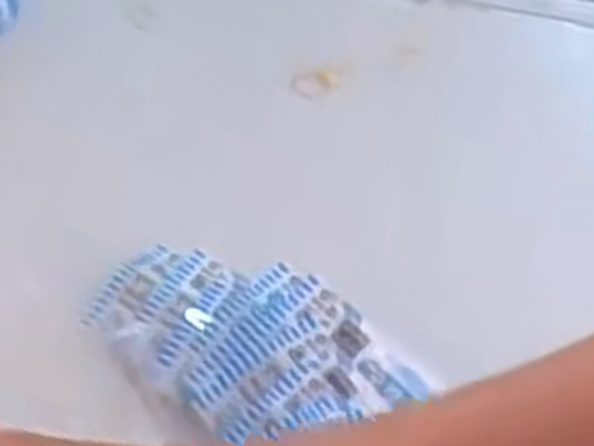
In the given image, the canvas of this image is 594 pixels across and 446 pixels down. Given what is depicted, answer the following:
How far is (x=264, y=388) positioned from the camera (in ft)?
1.680

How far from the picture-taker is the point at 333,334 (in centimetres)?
52.7

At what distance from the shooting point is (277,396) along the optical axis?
508 mm

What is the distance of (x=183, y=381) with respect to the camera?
1.724 feet

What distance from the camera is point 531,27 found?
763 millimetres

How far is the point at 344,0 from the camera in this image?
79.2 cm
